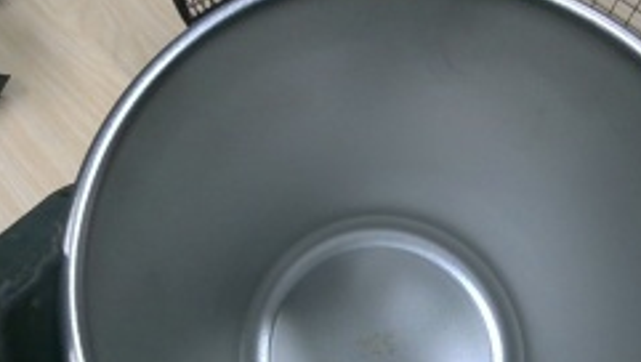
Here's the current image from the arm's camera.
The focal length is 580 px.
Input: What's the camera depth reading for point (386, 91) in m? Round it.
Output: about 0.09 metres
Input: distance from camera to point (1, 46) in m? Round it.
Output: about 0.41 metres
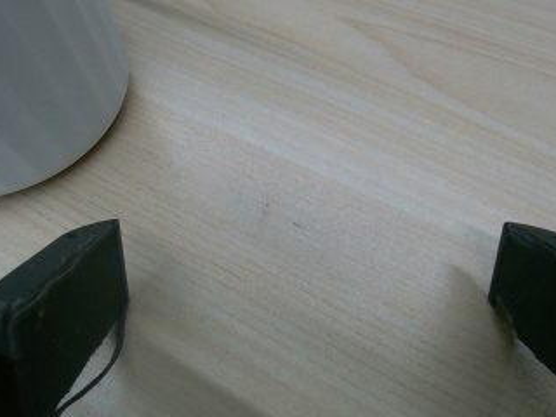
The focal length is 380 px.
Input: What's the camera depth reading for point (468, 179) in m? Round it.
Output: about 0.12 metres
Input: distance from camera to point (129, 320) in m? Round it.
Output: about 0.10 metres
